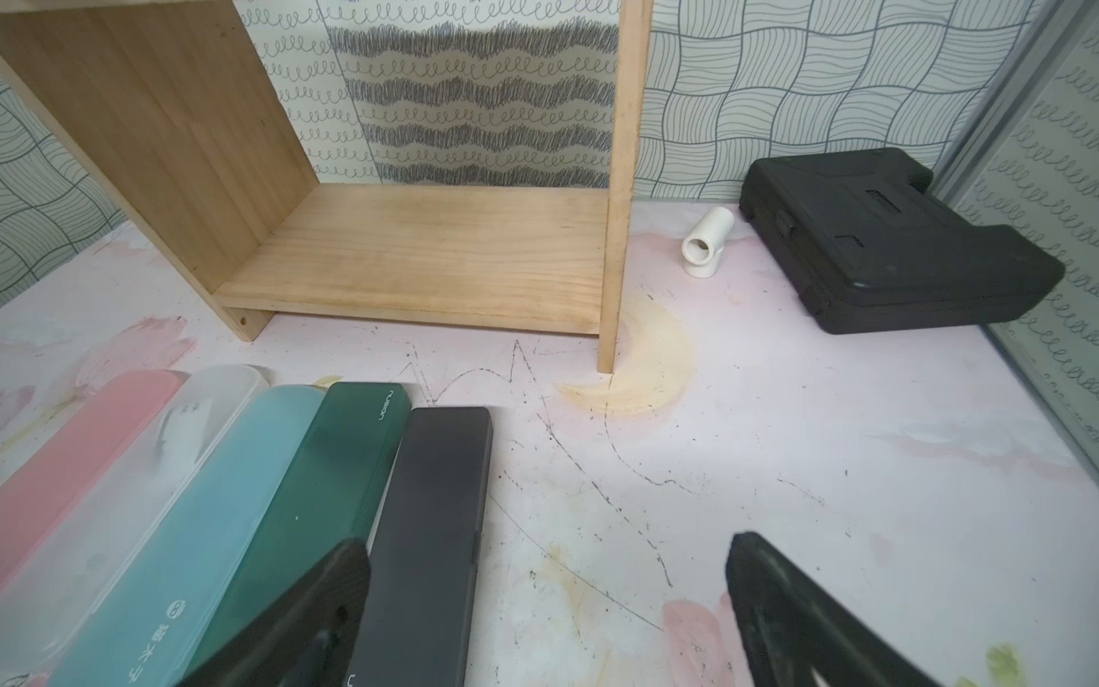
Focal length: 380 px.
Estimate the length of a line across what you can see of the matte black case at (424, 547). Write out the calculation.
Actual size ≈ 7.2 cm
Endpoints: (373, 541), (478, 554)
Apparent size = √((478 - 373)² + (554 - 541)²) = 106 px
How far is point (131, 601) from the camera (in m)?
0.249
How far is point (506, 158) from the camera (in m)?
0.586
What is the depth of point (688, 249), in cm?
41.8
